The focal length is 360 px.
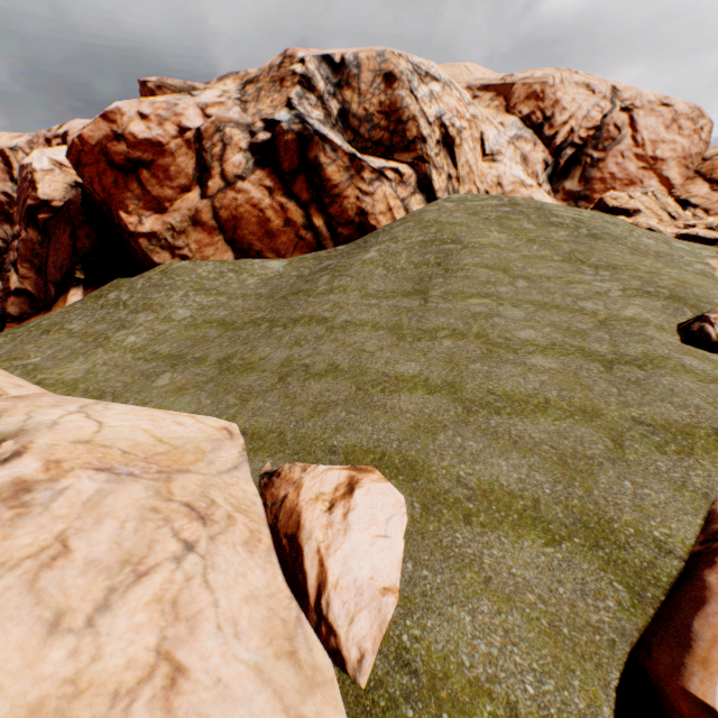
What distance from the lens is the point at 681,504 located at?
6070mm

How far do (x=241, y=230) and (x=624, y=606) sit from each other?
2674cm

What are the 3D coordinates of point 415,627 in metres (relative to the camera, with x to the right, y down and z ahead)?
(0.76, 3.62, 4.84)

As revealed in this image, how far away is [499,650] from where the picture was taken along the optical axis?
15.0ft

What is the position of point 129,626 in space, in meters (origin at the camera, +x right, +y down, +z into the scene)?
(-2.88, 3.36, 4.50)

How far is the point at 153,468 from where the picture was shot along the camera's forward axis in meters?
7.32

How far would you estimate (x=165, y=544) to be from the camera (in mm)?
5715

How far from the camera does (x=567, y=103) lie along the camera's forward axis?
1569 inches

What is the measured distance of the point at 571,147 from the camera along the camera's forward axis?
41062mm

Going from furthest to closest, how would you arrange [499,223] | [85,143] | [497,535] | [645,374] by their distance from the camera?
[85,143]
[499,223]
[645,374]
[497,535]

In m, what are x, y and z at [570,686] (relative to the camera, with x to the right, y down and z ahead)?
(2.51, 3.88, 4.25)

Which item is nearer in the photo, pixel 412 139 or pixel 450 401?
pixel 450 401

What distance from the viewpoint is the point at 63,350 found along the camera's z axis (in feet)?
59.1

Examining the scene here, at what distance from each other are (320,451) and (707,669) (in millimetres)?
6642

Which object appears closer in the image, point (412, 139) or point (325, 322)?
point (325, 322)

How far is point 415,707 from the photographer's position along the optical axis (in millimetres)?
4133

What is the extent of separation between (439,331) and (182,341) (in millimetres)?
12159

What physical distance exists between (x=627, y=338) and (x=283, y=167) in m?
23.0

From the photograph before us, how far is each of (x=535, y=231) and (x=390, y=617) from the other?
22.3 metres

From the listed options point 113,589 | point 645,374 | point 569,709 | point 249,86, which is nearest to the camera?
point 569,709

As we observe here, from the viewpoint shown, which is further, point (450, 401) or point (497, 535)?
point (450, 401)

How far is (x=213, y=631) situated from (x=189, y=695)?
72 centimetres

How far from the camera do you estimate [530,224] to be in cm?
2266
